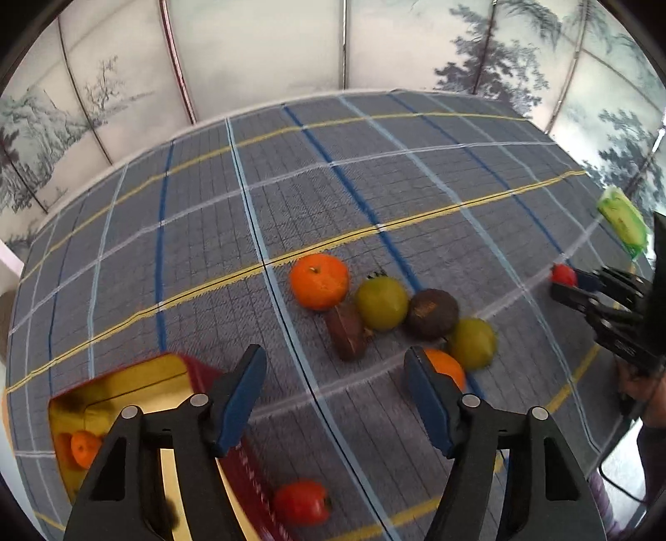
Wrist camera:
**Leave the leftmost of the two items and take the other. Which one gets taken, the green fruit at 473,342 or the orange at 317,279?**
the green fruit

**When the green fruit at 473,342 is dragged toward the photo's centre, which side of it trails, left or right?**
right

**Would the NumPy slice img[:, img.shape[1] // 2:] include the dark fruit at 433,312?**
yes

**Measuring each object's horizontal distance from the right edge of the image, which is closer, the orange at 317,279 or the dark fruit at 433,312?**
the dark fruit

